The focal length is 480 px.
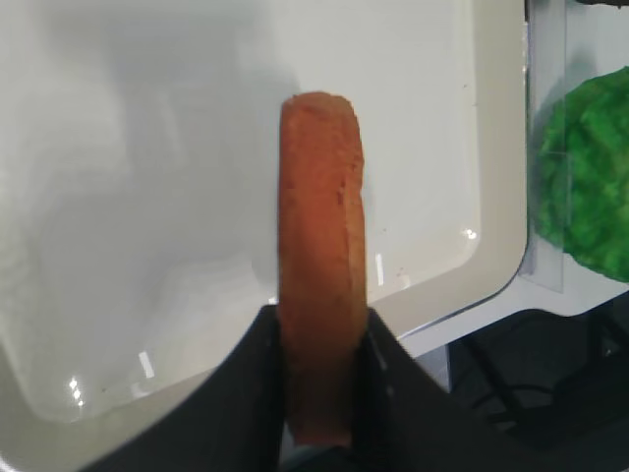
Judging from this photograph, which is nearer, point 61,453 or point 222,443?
point 222,443

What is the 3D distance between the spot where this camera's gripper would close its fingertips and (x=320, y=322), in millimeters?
31

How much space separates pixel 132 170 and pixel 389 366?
139 millimetres

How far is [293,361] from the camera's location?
0.094m

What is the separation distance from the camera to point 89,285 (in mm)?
191

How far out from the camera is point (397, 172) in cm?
23.7

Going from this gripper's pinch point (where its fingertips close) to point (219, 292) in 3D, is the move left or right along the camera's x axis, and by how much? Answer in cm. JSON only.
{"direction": "left", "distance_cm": 4.4}

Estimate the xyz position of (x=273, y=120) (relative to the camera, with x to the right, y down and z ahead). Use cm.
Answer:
(-1.8, -4.0, 20.6)

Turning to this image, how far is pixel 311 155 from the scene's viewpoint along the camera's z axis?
0.313 feet

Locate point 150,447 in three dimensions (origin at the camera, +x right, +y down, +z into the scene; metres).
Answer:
(-0.021, 0.030, 0.063)

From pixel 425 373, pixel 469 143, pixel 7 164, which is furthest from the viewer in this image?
pixel 469 143

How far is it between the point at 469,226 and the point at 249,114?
0.452ft

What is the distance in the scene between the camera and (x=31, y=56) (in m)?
0.167

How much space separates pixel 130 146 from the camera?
0.186 m

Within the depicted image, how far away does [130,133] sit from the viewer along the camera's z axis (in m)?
0.185

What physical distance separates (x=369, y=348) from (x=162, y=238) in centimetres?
12.9

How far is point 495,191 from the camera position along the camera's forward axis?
0.255 m

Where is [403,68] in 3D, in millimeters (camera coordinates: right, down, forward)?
(41, -68, 224)

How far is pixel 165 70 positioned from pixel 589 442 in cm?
40.8

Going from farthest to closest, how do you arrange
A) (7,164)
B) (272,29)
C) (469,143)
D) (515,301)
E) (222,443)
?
(515,301) > (469,143) > (272,29) > (7,164) > (222,443)

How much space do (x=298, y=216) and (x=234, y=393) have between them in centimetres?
3.3

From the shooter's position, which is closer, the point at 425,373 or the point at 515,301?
the point at 425,373

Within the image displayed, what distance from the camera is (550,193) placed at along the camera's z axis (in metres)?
0.262

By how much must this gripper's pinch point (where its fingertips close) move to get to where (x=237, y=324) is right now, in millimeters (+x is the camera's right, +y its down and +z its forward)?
(-37, 23, 101)

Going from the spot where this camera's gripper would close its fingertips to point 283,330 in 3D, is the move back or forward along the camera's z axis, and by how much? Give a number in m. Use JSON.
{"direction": "back", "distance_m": 0.027}

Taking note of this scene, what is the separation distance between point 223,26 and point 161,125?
0.150 ft

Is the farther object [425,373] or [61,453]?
[61,453]
